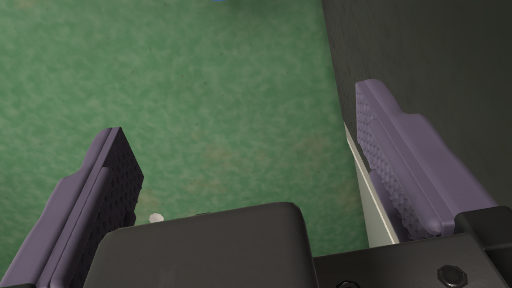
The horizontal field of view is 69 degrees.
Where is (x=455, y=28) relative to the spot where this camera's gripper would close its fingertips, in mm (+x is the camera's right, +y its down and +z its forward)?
(238, -130, 280)

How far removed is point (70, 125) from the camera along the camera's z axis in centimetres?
166.0

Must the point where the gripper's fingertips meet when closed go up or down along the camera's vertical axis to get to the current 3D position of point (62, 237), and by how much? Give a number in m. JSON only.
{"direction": "down", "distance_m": 0.031}

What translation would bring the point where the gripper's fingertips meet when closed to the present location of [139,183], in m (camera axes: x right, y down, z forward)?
(-0.044, 0.022, 0.002)

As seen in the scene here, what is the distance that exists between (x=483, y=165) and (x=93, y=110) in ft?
5.024

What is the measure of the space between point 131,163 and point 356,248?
226.8 centimetres

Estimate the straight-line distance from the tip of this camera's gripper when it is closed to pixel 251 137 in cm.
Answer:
158.9

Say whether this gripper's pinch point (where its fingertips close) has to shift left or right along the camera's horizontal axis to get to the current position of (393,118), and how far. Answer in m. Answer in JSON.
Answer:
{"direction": "right", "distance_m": 0.050}

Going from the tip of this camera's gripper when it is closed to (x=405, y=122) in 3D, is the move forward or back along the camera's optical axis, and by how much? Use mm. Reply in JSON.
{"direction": "back", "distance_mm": 40}

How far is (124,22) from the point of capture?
1418mm

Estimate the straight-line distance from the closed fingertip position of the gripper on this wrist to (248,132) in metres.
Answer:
1.573

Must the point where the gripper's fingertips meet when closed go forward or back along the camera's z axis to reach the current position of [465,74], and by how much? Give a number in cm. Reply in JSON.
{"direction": "forward", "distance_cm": 28.5}

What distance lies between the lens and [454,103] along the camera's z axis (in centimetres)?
49.4

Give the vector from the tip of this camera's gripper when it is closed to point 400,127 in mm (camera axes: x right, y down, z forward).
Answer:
(50, 0, -42)

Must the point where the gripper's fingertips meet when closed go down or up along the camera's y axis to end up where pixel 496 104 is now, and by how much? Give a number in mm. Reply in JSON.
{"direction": "up", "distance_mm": 36}

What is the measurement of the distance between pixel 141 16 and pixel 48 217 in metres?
1.436

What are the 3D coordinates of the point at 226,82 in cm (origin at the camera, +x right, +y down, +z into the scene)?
(-12.4, -25.8, 158.1)

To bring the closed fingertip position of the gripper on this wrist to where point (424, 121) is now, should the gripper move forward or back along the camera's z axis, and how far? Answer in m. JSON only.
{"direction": "back", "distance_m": 0.041}

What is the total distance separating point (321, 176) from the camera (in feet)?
6.248

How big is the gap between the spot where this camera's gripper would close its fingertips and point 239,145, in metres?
1.612
